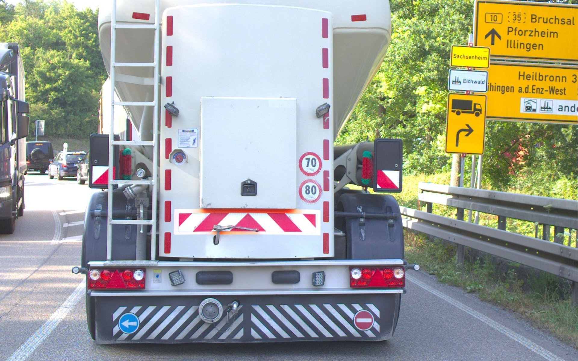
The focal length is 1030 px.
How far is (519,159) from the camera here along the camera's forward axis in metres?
31.6

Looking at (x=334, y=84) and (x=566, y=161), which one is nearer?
(x=334, y=84)

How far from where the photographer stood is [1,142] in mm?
19705

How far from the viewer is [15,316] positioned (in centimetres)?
977

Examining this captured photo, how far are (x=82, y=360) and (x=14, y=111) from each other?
14.5 metres

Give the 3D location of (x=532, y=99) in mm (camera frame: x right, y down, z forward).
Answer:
(4198, -1313, 17602)

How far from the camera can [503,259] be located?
41.7ft

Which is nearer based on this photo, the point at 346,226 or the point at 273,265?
the point at 346,226

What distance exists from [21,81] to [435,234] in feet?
33.7

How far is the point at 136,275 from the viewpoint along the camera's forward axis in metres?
7.74

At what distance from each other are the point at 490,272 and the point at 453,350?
4.18m

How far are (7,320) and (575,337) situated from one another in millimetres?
5100

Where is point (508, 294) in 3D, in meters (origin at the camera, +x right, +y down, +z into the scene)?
(2.39, 1.27, 11.15)

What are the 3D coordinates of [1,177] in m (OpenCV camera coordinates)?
(-5.42, 0.00, 19.61)

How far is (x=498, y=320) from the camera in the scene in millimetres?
10126

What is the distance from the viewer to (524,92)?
57.8ft

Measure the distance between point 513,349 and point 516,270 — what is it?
3769mm

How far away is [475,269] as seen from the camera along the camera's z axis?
44.1ft

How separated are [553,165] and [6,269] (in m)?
17.7

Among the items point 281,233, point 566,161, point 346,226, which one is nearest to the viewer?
point 281,233

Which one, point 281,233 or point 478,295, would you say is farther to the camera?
point 478,295

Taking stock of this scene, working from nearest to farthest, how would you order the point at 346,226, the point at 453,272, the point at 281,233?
1. the point at 281,233
2. the point at 346,226
3. the point at 453,272

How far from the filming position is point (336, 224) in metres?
7.93
